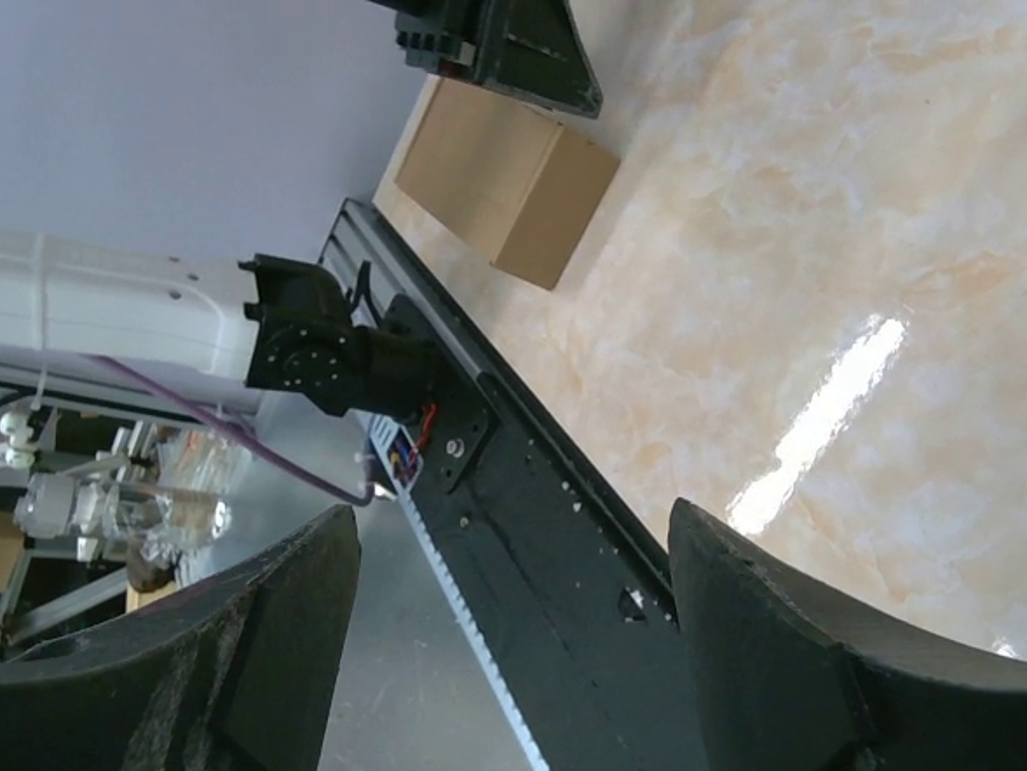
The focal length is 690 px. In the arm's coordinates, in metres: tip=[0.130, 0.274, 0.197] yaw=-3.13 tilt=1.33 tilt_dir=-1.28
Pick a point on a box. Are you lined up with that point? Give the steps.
Box: at (515, 182)
Spot straight below the gripper: (875, 580)
Error right in the picture ≈ -0.151 m
Error up in the picture ≈ 0.247 m
Picture right, in the arm's axes = (cos(yaw), sin(yaw)) = (cos(-3.13), sin(-3.13)) = (-1.000, -0.012)
Picture up, in the arm's axes = (-sin(yaw), cos(yaw)) = (0.012, -1.000)
Move = error right × picture right + error up × picture up = -0.151 × (-1.000, -0.012) + 0.247 × (0.012, -1.000) = (0.154, -0.245) m
New position = tip + move = (0.130, 0.274) + (0.154, -0.245) = (0.284, 0.029) m
Length of the move = √(0.154² + (-0.245)²) = 0.289 m
Lined up (within 0.02 m)? 0.289 ≥ 0.02, so no
